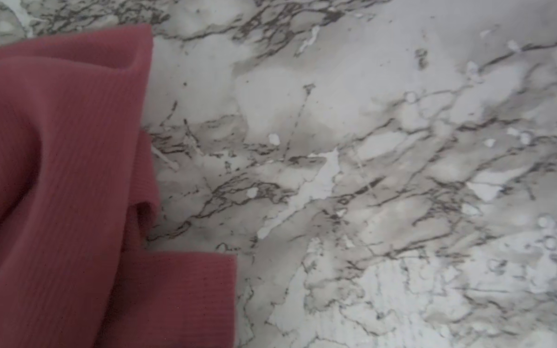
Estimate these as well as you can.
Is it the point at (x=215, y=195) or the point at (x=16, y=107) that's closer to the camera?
The point at (x=16, y=107)
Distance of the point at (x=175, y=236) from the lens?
About 129 mm
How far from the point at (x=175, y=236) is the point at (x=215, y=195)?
About 24 mm
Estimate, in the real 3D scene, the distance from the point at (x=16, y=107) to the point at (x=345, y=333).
About 143 mm
